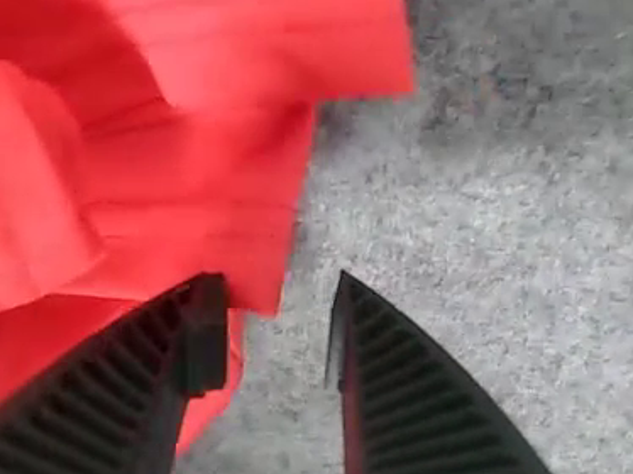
Weighing the point at (x=413, y=373) against the point at (x=452, y=180) for camera distance, the nearer is the point at (x=413, y=373).
The point at (x=481, y=225) appears at a camera distance of 16.0 cm.
The camera is separated from the point at (x=286, y=61) by 13.9 cm.
The z-distance from the camera to the point at (x=577, y=341) is 17.5 cm.
The point at (x=559, y=283) appears at a camera distance of 16.8 cm.
In this image, the depth of the point at (x=598, y=361) is roughly 17.8 cm.
